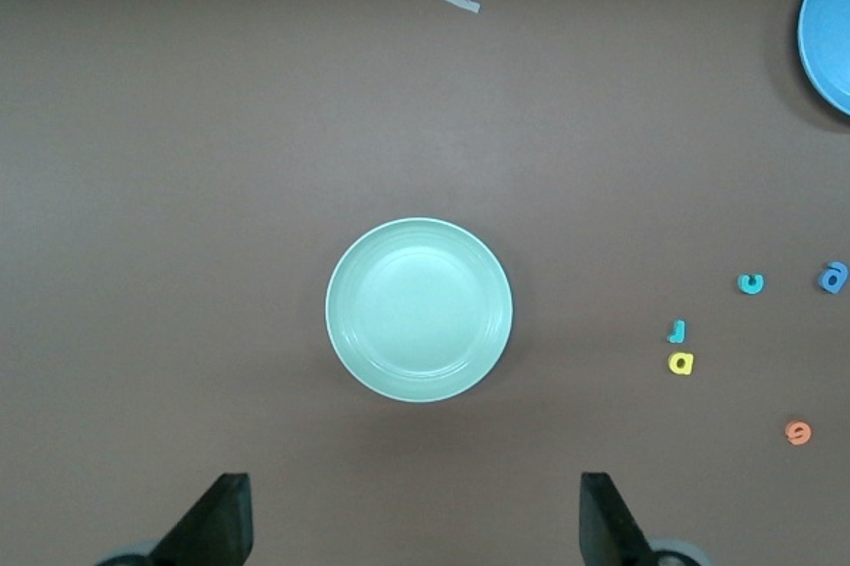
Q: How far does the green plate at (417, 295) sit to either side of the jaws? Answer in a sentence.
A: The sideways correction needed to align the end effector with the green plate is 29 mm left.
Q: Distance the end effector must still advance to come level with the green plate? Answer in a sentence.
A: The axial distance from the jaws to the green plate is 448 mm.
